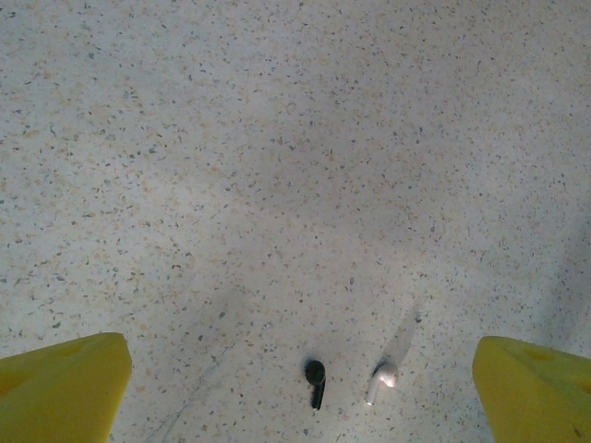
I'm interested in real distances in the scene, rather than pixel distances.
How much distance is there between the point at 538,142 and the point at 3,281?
1.443ft

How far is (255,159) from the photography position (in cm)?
25.1

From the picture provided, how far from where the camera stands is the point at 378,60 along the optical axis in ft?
0.97

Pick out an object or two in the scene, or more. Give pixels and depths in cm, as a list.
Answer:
- white earbud [383, 378]: 25.4 cm
- black earbud [316, 378]: 23.9 cm

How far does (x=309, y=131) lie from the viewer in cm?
26.7

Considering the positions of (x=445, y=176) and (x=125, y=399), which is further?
(x=445, y=176)

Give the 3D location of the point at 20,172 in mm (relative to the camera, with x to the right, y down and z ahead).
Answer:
(-158, -28, 204)

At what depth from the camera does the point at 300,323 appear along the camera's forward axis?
247mm

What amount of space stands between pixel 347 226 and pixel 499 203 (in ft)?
0.51

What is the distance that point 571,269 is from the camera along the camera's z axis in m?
0.34

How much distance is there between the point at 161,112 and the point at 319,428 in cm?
23.7

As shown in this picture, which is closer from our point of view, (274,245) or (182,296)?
(182,296)

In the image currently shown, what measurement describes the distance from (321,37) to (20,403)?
0.29m

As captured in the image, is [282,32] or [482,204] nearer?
[282,32]

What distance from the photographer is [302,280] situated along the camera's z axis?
25.1 centimetres

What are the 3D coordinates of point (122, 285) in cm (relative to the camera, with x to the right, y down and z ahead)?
(-10.4, 3.9, 21.4)

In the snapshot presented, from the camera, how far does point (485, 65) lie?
33.6cm

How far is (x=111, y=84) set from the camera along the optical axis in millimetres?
226
